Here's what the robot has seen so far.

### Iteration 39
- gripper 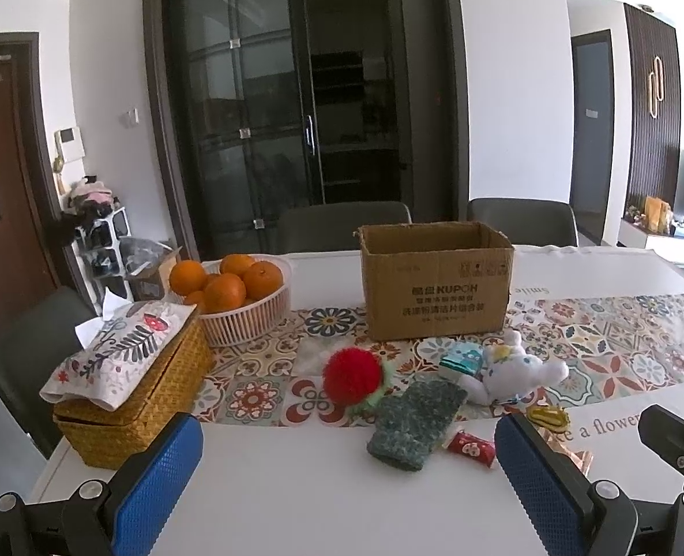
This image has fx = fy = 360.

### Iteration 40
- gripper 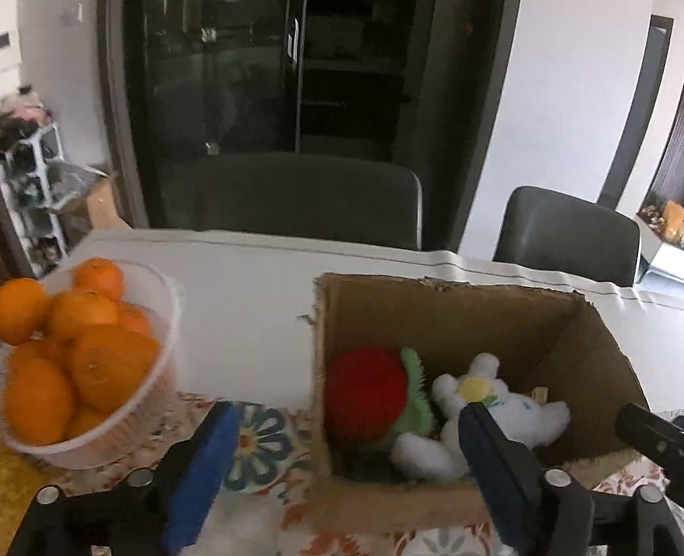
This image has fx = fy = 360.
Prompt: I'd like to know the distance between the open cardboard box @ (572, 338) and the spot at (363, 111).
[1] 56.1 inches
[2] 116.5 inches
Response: 1

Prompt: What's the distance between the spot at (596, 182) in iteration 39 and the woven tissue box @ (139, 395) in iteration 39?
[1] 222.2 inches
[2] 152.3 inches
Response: 2

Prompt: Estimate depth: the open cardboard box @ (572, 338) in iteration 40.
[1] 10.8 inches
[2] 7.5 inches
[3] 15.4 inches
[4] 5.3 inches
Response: 1

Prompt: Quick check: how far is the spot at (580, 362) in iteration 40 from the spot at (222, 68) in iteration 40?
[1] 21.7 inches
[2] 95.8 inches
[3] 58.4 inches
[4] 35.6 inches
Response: 3

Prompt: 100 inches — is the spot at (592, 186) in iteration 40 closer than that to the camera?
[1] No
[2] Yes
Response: 2

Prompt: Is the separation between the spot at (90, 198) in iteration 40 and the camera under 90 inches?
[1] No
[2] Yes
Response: 2

